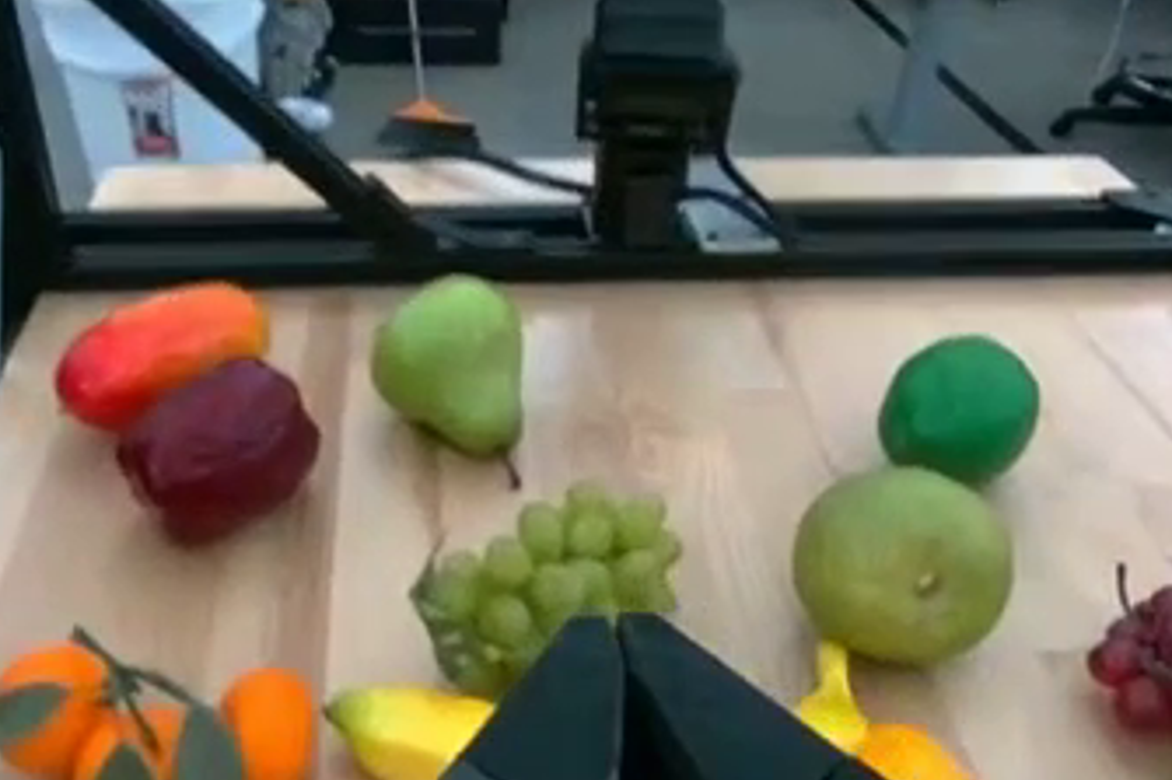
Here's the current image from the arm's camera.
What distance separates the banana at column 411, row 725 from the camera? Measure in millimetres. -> It's roughly 378 mm from the lens.
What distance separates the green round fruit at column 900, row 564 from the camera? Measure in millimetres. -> It's roughly 407 mm from the lens.
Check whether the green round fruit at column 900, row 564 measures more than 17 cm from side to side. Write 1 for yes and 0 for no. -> 0
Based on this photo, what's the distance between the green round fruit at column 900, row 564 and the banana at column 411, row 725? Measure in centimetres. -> The distance is about 18.4 cm.
